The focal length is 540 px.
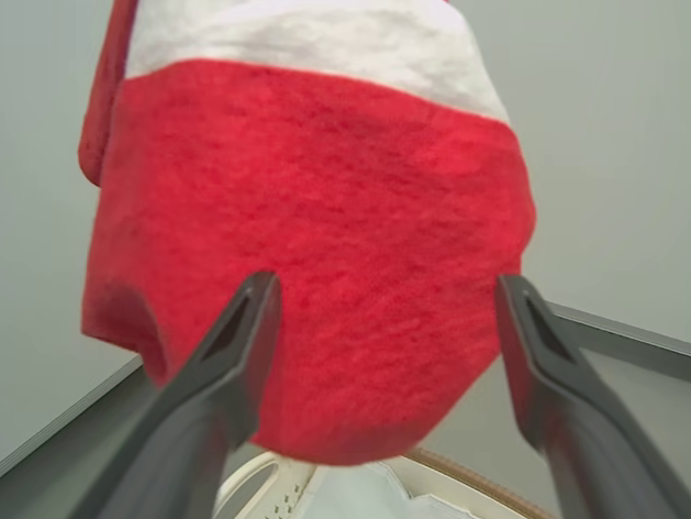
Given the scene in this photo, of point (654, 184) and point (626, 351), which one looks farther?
point (626, 351)

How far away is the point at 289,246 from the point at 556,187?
22.76 inches

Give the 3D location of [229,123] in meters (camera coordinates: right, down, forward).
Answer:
(-0.025, -0.030, 0.118)

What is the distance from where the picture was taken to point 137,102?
0.12 metres

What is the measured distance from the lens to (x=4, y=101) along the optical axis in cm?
48.7

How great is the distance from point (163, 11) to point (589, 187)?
1.921 ft

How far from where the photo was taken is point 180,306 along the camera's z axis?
121 millimetres

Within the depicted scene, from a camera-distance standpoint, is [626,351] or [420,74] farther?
[626,351]

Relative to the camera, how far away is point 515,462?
2.004ft

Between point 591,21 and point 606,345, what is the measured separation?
0.43m

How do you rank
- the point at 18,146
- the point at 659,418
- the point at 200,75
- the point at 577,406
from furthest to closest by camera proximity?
the point at 659,418
the point at 18,146
the point at 200,75
the point at 577,406

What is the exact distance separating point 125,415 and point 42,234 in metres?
0.28

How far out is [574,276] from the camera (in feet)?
2.22

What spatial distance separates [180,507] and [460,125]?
0.10m

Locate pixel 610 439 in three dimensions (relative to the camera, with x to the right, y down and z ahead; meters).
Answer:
(0.035, 0.024, 0.069)

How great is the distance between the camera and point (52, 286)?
57.5 cm

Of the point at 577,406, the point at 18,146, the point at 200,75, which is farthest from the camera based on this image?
the point at 18,146

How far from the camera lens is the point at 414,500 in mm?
470

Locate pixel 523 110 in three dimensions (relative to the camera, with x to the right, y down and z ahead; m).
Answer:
(0.205, -0.170, 0.603)

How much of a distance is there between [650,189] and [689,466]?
0.31m

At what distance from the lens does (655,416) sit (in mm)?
642

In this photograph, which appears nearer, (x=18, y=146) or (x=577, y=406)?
(x=577, y=406)

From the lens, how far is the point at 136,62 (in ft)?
0.41
